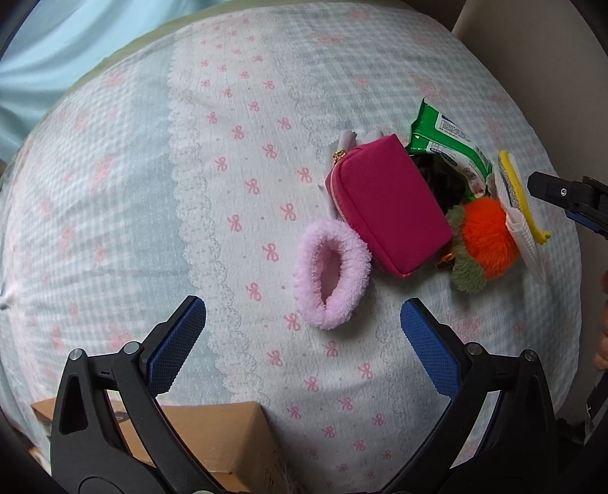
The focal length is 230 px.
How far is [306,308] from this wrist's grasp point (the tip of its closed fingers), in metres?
0.030

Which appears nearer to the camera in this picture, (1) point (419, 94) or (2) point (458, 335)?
(2) point (458, 335)

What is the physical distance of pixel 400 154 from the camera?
0.514ft

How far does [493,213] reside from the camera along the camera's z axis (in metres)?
0.142

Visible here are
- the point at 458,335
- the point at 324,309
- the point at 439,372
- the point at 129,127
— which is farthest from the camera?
the point at 129,127

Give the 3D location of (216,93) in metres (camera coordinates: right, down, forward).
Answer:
(-0.103, -0.161, 0.224)

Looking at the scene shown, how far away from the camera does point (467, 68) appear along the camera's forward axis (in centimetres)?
24.9

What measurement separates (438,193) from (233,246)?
0.179m

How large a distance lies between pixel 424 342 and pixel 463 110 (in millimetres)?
300

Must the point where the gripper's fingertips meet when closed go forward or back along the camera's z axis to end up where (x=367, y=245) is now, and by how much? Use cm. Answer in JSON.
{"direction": "forward", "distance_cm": 3.0}

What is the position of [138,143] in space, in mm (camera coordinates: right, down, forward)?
(-200, -107, 214)

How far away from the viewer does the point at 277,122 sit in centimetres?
21.8

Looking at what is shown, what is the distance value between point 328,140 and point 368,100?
76mm

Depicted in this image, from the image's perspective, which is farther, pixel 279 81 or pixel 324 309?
pixel 279 81

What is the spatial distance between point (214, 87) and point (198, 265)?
20.5cm

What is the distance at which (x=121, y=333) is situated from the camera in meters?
0.174

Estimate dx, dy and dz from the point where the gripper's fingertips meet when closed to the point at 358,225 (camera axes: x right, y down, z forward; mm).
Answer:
(37, -39, 29)

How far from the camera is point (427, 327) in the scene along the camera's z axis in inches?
3.31

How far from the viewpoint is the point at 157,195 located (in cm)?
20.2

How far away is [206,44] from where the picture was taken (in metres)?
0.246

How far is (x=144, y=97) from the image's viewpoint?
0.750 ft

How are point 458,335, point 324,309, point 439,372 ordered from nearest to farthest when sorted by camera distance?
point 439,372
point 324,309
point 458,335

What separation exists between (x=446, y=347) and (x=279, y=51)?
1.117 ft

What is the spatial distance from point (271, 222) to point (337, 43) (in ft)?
0.885

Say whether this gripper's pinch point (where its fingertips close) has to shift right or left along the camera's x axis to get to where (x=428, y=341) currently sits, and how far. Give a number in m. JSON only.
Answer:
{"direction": "right", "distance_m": 0.053}

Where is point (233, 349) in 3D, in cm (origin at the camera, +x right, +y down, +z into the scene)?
(-6.2, 10.2, 17.8)

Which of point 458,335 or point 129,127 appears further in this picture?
point 129,127
